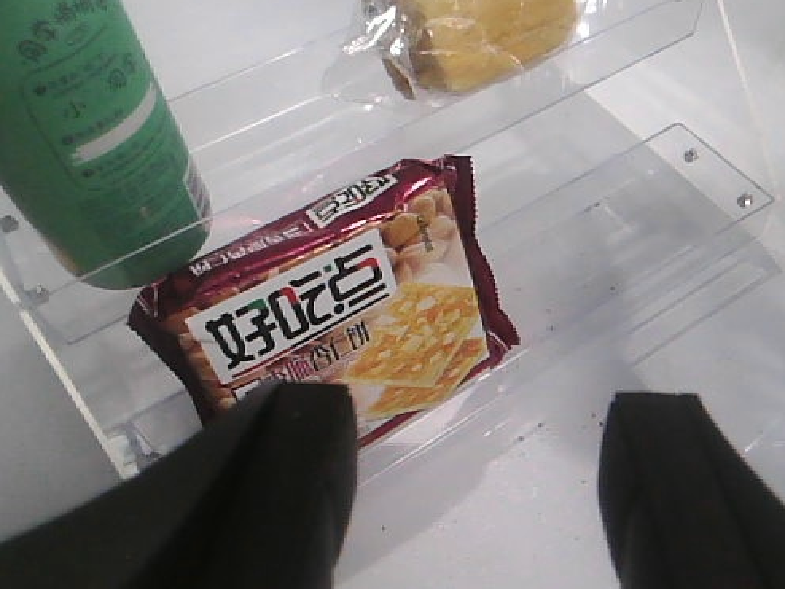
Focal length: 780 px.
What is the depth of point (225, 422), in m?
0.101
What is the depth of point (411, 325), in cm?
35.3
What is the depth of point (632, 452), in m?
0.098
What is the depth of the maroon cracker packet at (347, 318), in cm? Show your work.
Actual span ≈ 13.7 cm
Endpoints: (190, 395), (482, 253)
Span in pixels = √((482 − 190)² + (395 − 253)²) = 325 px
Depth = focal length × actual span / span in pixels = 780 × 13.7 / 325 = 32.9 cm
